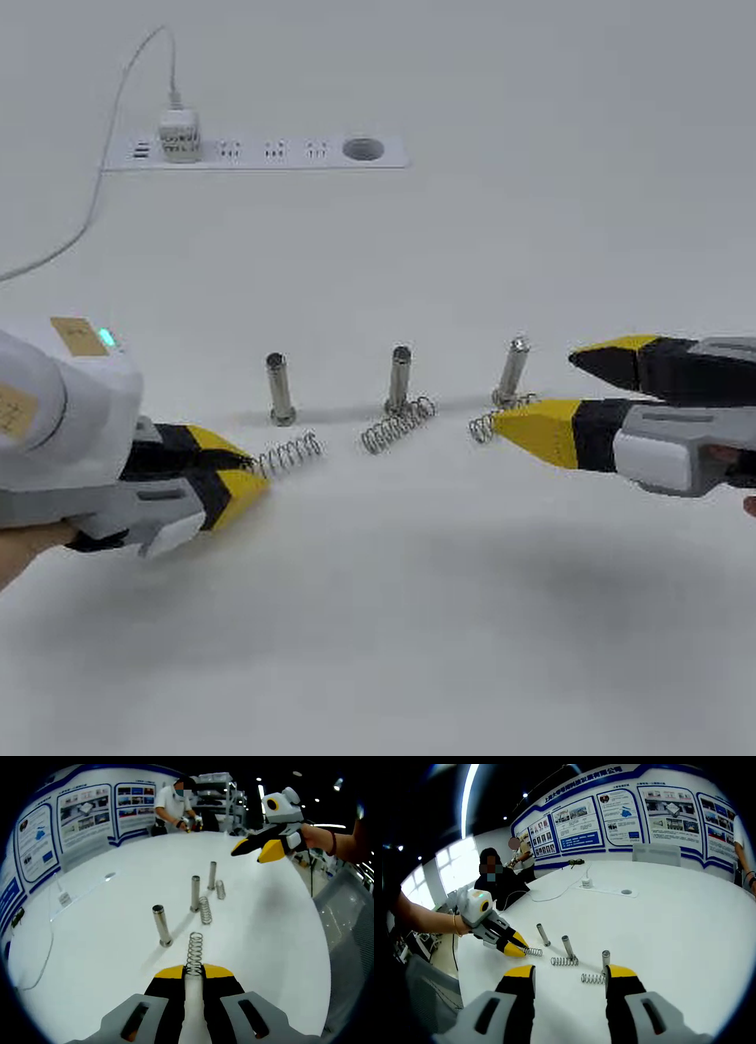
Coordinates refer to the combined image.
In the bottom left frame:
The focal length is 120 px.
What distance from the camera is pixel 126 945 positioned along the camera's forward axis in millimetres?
148

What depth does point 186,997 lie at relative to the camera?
10.0 centimetres

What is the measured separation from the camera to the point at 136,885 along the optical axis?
27.3 centimetres

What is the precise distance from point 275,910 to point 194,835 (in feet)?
3.556

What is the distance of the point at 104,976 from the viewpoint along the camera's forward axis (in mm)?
107

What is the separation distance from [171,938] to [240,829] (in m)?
1.629

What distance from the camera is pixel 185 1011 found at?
88 millimetres

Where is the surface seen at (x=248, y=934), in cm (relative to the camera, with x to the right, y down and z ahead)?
(8.5, 4.0, 16.1)

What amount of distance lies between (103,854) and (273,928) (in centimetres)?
102.4

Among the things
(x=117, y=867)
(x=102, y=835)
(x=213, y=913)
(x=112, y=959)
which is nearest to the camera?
(x=112, y=959)

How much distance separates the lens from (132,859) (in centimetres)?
45.5

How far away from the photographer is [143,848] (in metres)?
0.624

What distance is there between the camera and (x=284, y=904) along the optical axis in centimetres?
21.4

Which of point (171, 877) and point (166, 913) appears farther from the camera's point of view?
point (171, 877)

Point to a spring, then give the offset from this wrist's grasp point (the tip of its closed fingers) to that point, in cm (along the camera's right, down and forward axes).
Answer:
[195,948], offset (0.3, -0.8, 3.3)

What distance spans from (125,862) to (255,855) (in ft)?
1.970

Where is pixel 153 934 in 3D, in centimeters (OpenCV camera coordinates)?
(-5.1, 3.9, 16.4)

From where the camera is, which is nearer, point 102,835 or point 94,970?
point 94,970
